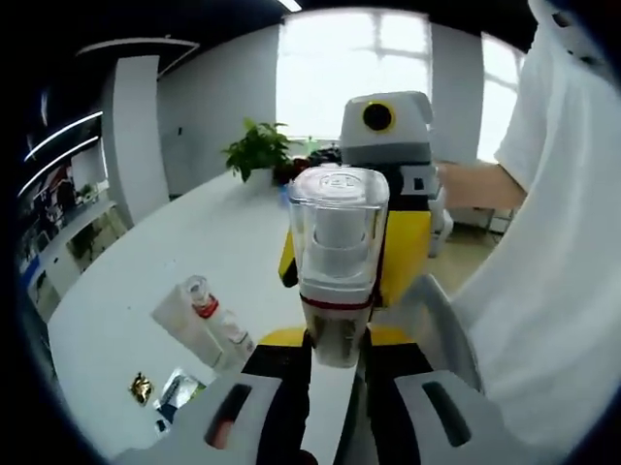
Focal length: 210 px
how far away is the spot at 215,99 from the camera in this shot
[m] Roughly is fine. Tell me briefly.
The spot at 215,99 appears at a camera distance of 1.9 metres.
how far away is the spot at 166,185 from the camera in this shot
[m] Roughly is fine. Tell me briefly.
The spot at 166,185 appears at a camera distance of 2.1 metres.
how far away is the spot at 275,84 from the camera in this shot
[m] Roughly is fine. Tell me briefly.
The spot at 275,84 appears at a camera distance of 1.8 metres.
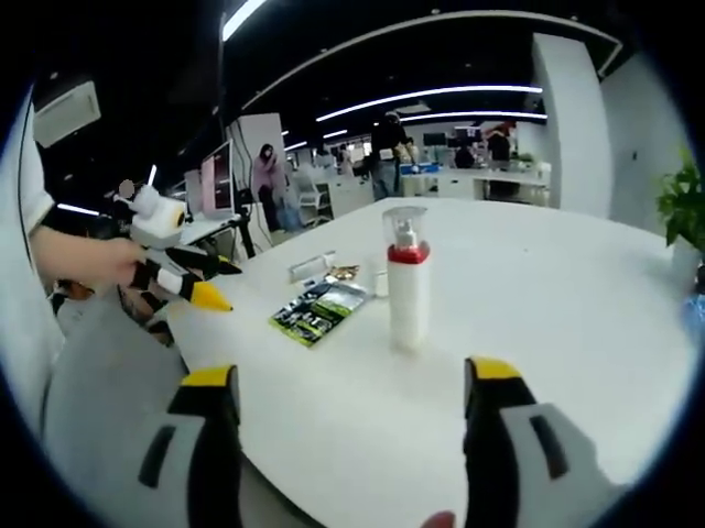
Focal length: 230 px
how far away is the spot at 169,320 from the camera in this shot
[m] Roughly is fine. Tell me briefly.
The spot at 169,320 appears at a camera distance of 0.4 metres.
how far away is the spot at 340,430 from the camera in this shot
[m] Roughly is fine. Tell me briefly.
The spot at 340,430 appears at a camera distance of 0.2 metres.
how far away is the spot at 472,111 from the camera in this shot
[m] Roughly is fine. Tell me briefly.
The spot at 472,111 appears at a camera distance of 4.1 metres.
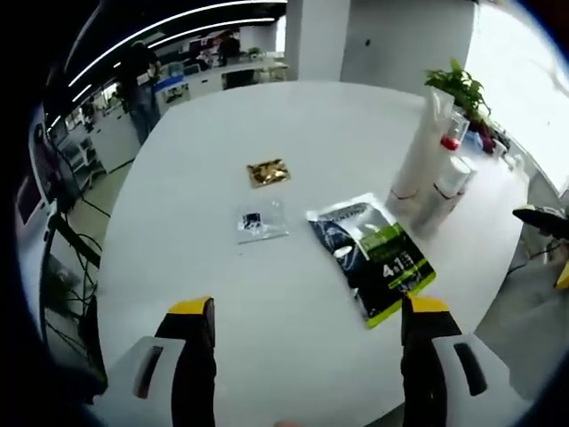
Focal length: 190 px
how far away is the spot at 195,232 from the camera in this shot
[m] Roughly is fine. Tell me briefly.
The spot at 195,232 appears at a camera distance of 0.2 metres.
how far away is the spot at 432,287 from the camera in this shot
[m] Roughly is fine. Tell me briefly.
The spot at 432,287 appears at a camera distance of 0.2 metres.
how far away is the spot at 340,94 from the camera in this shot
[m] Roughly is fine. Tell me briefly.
The spot at 340,94 appears at a camera distance of 0.7 metres.
